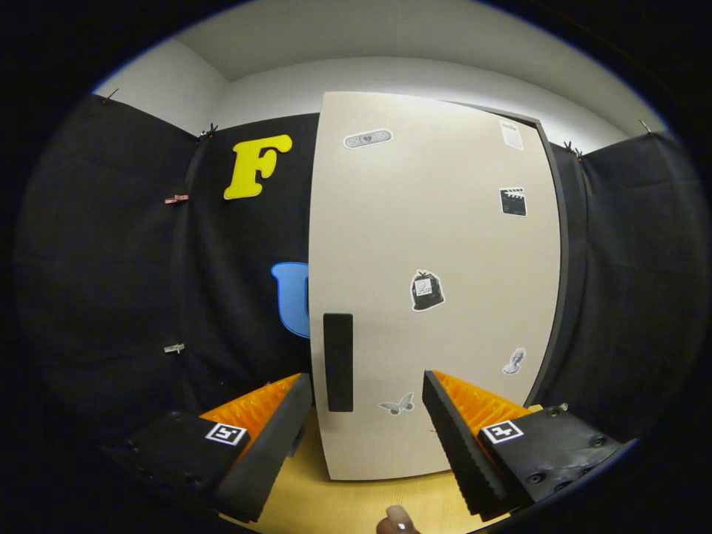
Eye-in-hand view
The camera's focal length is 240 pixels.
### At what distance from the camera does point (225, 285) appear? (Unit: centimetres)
~80.5 centimetres

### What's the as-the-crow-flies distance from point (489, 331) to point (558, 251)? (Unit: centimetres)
~15.9 centimetres

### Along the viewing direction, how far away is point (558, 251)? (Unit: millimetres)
~243 millimetres

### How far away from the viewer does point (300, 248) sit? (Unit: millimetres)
~796 millimetres

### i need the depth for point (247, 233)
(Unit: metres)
~0.809 metres

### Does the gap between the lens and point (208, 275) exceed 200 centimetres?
no

